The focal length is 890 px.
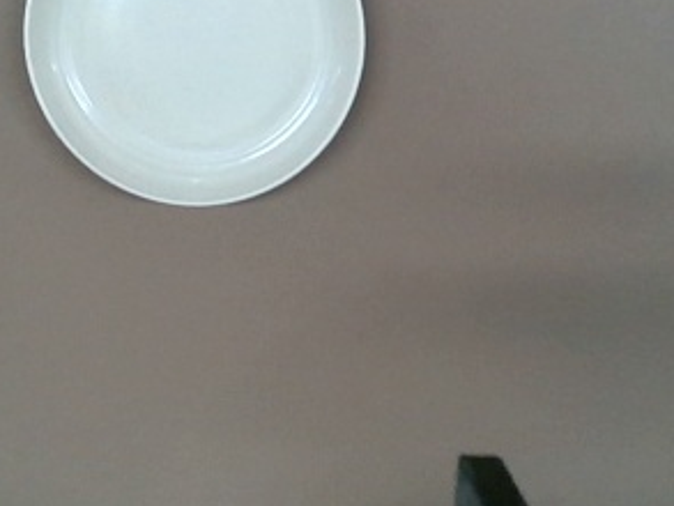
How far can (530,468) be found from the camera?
638mm

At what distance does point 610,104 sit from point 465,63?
9.5 cm

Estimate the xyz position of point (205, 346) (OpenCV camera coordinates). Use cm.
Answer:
(-8.7, 6.1, 59.3)

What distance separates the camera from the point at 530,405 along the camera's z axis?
62.3cm

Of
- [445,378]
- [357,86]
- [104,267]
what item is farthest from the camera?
[445,378]

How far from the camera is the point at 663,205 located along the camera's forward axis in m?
0.58

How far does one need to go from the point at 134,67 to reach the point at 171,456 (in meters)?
0.27

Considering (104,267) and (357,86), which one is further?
(104,267)

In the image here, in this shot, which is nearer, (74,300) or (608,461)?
(74,300)

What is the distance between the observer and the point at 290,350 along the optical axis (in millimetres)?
598

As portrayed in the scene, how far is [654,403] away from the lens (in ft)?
2.06

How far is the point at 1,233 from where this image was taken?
0.56 meters

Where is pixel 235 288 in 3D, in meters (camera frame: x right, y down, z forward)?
(-0.066, 0.022, 0.581)

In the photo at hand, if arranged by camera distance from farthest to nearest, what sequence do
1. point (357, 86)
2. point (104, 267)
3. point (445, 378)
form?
point (445, 378) → point (104, 267) → point (357, 86)

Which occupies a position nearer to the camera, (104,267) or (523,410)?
(104,267)

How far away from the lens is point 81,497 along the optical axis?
624 millimetres

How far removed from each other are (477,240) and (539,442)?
0.499 ft

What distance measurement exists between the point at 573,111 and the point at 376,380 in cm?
21.6

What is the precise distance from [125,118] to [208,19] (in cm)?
7.9

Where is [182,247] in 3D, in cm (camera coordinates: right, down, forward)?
(-9.9, -0.4, 57.0)

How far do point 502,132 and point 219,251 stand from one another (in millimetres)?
194

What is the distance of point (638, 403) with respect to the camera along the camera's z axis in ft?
2.06

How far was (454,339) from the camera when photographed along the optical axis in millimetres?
603
